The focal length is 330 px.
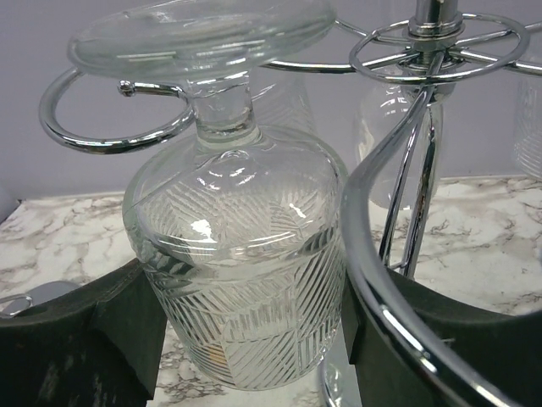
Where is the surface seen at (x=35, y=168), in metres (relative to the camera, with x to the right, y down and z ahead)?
(-0.485, -0.077, 0.670)

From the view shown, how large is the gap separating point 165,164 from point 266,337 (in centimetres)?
6.4

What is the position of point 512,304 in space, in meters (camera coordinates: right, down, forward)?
(0.262, 0.108, 0.360)

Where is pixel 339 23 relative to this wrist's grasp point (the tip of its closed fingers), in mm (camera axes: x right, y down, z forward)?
(83, -233, 236)

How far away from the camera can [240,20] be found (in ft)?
0.291

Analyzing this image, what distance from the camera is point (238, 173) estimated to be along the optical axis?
3.83 inches

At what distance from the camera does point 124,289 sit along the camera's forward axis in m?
0.094

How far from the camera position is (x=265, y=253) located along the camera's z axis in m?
0.092

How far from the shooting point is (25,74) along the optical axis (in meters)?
0.521

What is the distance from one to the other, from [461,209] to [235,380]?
453mm

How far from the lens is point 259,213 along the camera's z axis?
0.308ft

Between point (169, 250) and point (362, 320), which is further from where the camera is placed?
point (362, 320)

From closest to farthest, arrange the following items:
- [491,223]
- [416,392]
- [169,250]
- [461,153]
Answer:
[416,392], [169,250], [491,223], [461,153]

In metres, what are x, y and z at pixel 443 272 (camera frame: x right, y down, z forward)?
(0.208, 0.082, 0.404)

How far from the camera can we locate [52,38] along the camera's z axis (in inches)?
18.60

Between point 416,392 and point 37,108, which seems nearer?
point 416,392

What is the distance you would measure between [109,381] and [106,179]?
0.655 meters

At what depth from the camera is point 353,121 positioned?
0.491 m

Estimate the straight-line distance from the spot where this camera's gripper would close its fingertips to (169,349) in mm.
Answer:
317

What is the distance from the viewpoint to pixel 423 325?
6.7cm

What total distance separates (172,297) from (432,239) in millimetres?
418

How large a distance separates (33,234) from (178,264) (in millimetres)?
675

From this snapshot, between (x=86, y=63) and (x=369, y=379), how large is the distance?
0.126 meters

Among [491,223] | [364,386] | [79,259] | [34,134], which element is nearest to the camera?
[364,386]

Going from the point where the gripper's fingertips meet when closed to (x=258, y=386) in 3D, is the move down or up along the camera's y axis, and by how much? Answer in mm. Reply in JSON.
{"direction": "down", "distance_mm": 47}

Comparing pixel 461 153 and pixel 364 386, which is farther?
pixel 461 153

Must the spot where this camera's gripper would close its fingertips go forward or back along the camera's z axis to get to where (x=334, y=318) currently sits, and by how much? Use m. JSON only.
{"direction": "back", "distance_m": 0.024}
